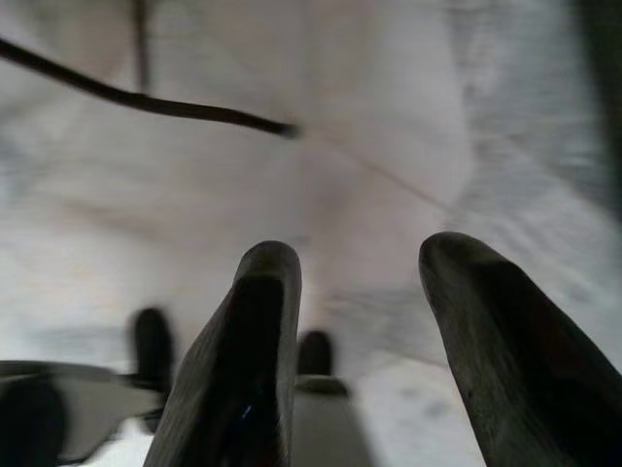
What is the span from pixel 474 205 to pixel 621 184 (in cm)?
28.3

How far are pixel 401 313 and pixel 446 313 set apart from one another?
572mm

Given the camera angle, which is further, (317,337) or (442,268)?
(317,337)

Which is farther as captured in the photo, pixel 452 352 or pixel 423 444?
pixel 423 444

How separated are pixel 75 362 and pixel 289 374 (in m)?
0.706

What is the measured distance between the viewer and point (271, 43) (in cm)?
75.5

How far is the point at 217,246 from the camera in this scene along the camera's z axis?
0.655 meters

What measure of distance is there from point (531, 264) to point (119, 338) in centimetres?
68.2

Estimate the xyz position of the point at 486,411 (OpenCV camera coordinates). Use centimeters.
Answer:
(3.0, 3.1, 6.8)

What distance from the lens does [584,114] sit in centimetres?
76.0

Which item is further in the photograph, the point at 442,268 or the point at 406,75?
the point at 406,75

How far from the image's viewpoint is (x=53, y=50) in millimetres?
742

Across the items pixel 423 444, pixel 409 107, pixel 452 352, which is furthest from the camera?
pixel 409 107

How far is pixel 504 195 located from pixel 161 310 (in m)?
0.600

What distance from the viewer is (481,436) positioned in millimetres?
71

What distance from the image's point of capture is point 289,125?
70.8cm

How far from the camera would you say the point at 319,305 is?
0.641m

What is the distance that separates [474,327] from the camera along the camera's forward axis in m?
0.072

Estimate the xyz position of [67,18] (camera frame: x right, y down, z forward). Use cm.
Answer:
(-46.4, -40.2, 75.0)

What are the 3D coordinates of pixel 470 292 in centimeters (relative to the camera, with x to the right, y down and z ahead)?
(3.0, 1.2, 7.4)

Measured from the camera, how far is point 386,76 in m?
0.747

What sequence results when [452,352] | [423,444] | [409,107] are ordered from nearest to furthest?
[452,352] → [423,444] → [409,107]

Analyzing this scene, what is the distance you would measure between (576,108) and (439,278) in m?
0.865
